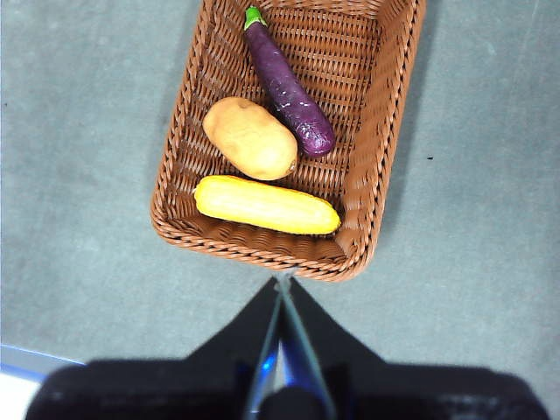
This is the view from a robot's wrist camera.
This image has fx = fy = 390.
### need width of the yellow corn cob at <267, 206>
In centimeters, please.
3.8

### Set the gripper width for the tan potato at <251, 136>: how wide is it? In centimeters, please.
5.3

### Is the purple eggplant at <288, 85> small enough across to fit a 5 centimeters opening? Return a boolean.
True

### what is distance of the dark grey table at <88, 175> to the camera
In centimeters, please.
41.6

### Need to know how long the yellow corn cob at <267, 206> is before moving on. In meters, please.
0.132

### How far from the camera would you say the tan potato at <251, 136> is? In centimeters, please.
32.5

